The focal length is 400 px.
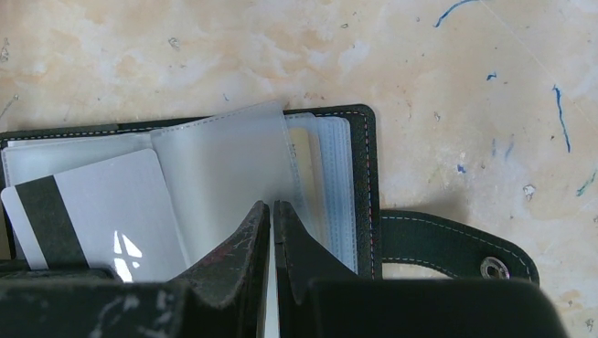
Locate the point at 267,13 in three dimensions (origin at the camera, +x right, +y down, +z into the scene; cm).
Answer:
(-1.2, -6.0, 15.0)

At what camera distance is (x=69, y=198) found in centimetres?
14.1

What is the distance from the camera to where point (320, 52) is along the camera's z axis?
0.151m

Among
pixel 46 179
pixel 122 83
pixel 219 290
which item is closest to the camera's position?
pixel 219 290

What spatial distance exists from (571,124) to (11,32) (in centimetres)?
22.9

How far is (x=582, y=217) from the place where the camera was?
0.150 meters

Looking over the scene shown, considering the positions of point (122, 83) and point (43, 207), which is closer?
point (43, 207)

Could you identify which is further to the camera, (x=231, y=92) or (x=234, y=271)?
(x=231, y=92)

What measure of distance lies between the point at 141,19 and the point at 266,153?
7.6cm

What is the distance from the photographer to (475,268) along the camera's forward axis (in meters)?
0.152

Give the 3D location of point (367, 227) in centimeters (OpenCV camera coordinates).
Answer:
(2.7, 2.3, 15.8)

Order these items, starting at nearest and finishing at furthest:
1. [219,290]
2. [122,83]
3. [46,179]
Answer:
[219,290] < [46,179] < [122,83]

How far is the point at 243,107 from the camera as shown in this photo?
15.8cm

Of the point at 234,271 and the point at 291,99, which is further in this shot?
the point at 291,99

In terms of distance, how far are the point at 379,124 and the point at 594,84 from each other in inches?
3.01

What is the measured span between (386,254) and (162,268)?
8.8 cm

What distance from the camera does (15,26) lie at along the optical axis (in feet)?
0.535

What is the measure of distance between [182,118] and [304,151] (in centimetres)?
5.3

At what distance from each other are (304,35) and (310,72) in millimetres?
14

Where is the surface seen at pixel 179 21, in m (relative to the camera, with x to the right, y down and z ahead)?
(-0.048, -0.059, 0.155)

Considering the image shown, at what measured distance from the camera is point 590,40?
140 mm

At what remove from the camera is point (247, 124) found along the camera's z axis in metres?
0.153

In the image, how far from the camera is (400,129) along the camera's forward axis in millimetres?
152
